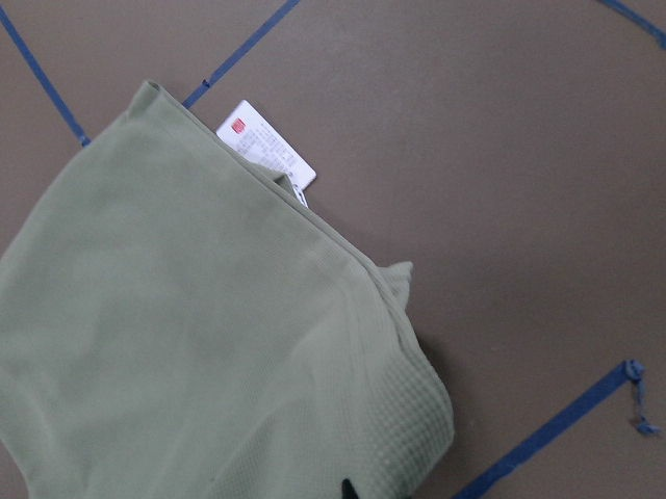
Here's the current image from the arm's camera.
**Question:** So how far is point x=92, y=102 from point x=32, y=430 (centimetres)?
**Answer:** I get 31.1 cm.

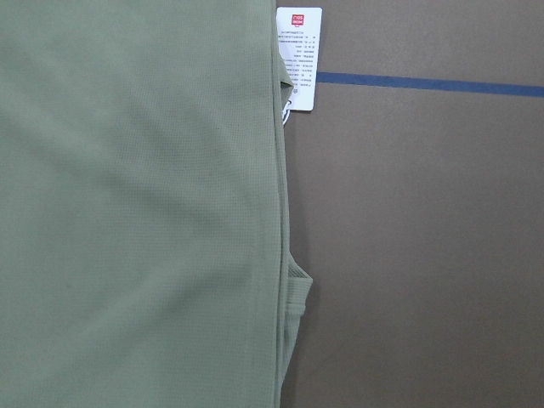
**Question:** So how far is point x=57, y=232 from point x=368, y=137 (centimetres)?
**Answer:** I get 25.3 cm.

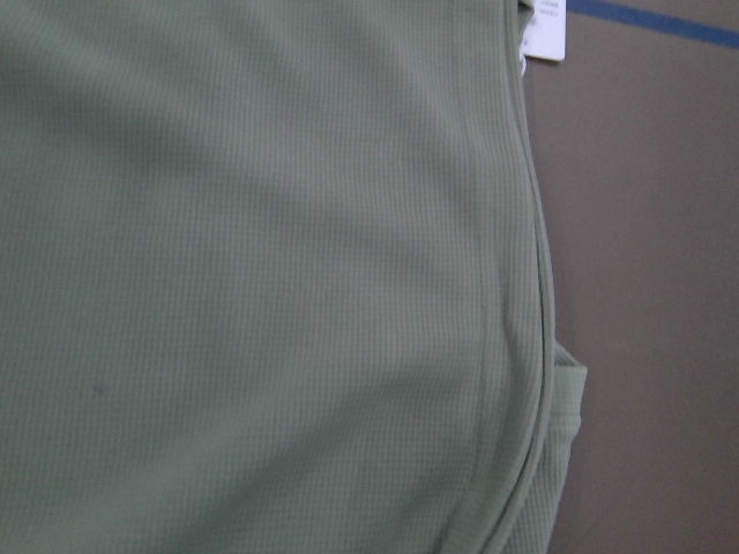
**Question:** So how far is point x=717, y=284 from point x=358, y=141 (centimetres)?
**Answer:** I get 17.1 cm.

